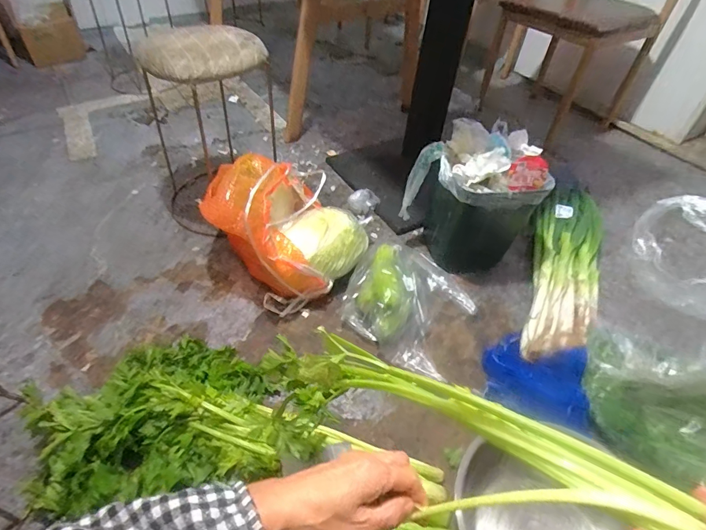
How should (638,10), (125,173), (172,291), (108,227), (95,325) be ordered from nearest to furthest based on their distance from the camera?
(95,325)
(172,291)
(108,227)
(125,173)
(638,10)

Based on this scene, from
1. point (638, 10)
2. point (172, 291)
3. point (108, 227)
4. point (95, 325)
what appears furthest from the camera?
point (638, 10)

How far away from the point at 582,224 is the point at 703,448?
25.50 inches

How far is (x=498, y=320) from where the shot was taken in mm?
1052

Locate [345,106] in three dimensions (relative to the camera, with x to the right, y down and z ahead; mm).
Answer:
(-40, -733, 1927)

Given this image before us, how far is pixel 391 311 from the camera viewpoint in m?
0.923

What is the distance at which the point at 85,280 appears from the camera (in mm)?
1046

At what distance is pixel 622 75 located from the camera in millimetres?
1683

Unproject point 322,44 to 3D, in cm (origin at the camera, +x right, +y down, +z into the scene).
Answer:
(-18.6, -127.0, 238.7)

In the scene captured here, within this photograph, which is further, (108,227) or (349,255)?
(108,227)

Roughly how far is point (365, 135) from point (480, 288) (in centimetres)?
83.2

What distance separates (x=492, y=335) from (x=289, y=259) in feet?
1.668

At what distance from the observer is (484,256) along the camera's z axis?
112.6cm

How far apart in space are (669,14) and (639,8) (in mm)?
98

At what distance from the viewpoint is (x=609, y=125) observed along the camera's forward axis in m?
1.833

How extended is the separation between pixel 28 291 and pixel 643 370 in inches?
55.73

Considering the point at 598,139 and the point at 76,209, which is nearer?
the point at 76,209

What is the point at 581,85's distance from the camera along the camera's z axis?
5.504ft

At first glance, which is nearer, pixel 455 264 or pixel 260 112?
pixel 455 264

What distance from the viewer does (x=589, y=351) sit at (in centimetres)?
91.0

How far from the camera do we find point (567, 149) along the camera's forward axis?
1737 mm

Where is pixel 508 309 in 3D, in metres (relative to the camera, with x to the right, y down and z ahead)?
(0.379, 0.108, 1.080)

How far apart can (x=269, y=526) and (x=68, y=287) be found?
99.9 cm
